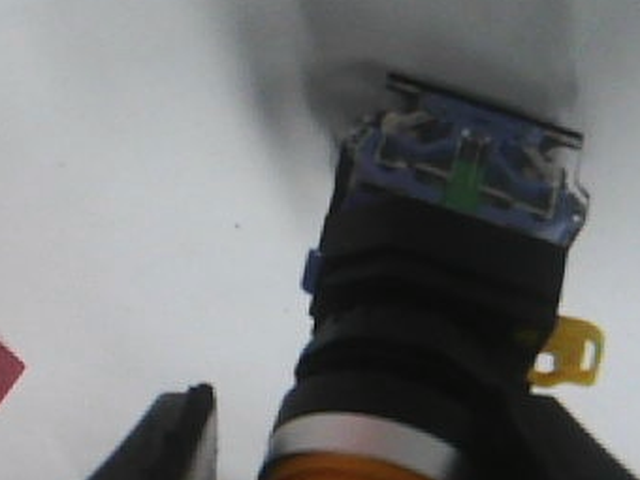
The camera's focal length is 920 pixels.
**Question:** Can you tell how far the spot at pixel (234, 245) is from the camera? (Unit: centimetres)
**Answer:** Around 18 cm.

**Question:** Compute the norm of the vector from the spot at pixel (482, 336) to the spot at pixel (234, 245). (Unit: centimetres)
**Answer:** Around 7 cm.

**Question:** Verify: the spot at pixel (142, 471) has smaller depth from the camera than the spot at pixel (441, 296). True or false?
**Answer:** True.

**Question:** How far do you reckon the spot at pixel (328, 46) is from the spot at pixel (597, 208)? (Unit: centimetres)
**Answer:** Around 5 cm.

